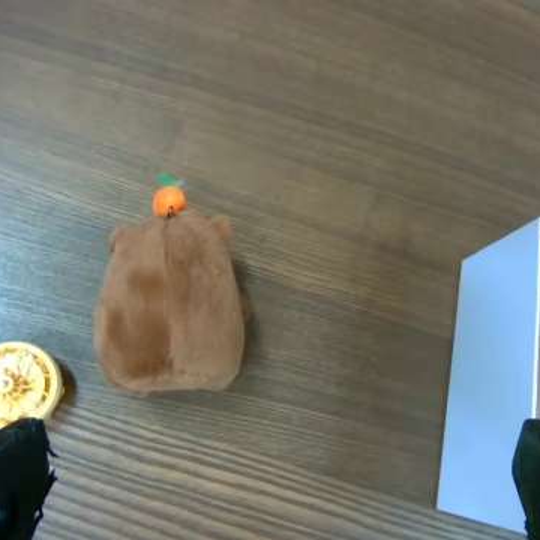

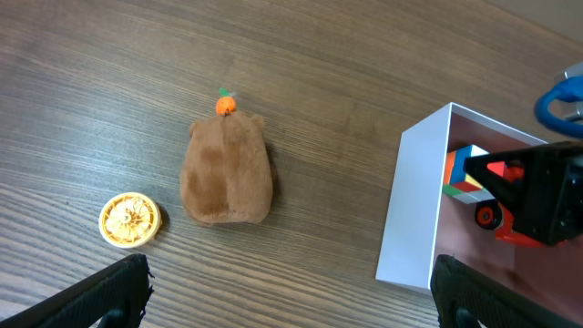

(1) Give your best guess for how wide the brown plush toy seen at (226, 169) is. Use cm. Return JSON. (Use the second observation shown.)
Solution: {"answer_cm": 7.4}
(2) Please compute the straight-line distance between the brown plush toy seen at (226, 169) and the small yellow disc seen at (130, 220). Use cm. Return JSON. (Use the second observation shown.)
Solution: {"answer_cm": 10.7}
